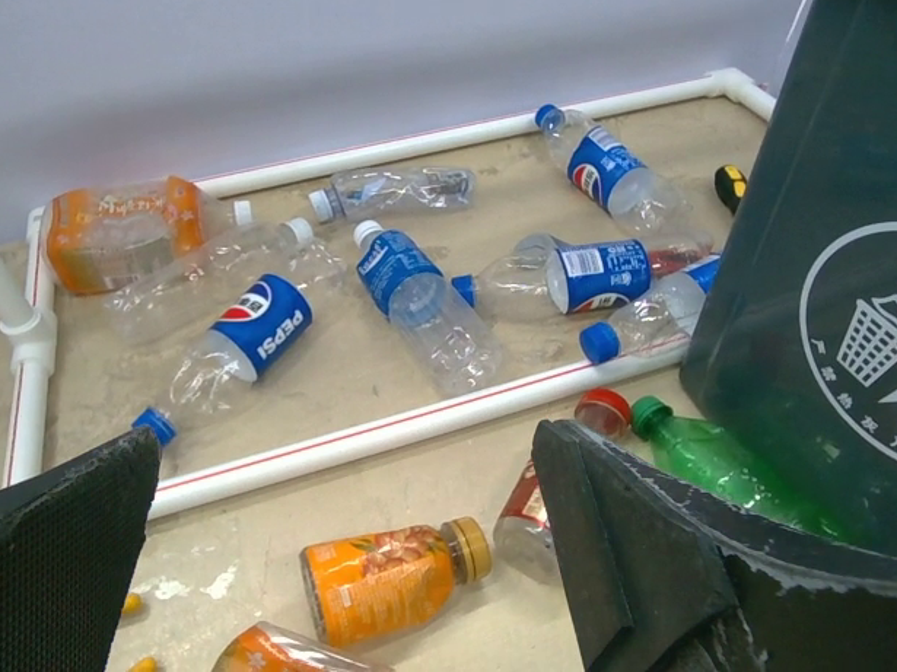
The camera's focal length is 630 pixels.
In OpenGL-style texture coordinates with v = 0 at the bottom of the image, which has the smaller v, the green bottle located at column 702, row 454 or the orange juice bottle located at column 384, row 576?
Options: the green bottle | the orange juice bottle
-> the orange juice bottle
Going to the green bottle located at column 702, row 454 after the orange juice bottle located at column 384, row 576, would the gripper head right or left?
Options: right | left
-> right
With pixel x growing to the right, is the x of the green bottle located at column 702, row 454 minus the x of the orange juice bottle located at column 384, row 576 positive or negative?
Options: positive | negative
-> positive
